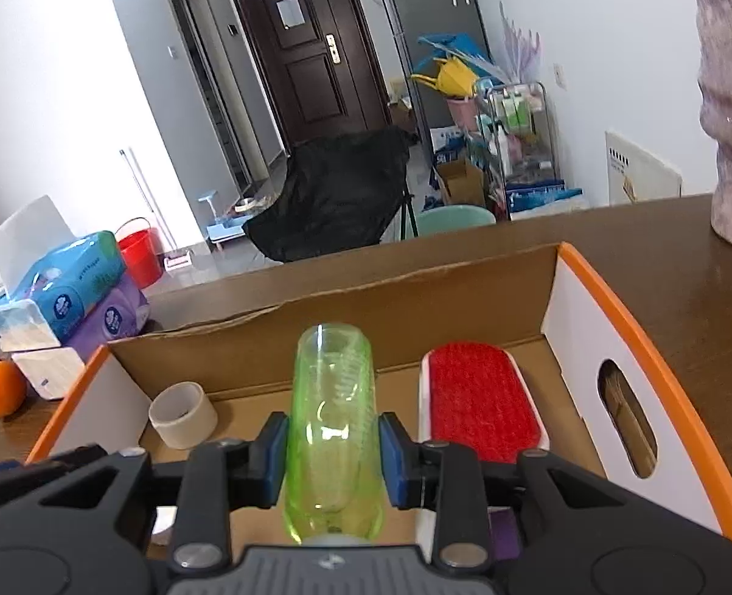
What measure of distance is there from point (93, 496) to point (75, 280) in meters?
0.360

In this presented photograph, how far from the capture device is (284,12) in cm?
378.9

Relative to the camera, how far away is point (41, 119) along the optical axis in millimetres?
2236

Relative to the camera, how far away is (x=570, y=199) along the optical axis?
4.925 ft

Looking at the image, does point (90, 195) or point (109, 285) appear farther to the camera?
point (90, 195)

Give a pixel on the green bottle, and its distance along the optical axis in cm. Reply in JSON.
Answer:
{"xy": [332, 424], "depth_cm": 12.2}

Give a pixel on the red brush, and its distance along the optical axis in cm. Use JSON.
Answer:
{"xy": [478, 400], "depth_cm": 20.0}

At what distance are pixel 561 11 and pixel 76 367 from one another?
5.366 feet

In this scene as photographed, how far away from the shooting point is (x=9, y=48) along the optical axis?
76.38 inches

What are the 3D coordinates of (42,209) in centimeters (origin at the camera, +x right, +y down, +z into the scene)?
(-33.3, -9.6, 37.7)

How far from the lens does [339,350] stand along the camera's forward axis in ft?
0.491

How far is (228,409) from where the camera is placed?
0.309 metres

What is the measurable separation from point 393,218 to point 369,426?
1402mm

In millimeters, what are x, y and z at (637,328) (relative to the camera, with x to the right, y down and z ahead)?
(124, 13, 179)

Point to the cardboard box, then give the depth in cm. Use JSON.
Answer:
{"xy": [569, 302], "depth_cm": 24.8}

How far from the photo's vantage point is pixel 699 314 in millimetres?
269

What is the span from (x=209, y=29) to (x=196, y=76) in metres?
0.768

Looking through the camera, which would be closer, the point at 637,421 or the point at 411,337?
the point at 637,421

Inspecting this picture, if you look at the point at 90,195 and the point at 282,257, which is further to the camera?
the point at 90,195

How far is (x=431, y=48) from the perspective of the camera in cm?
236.7
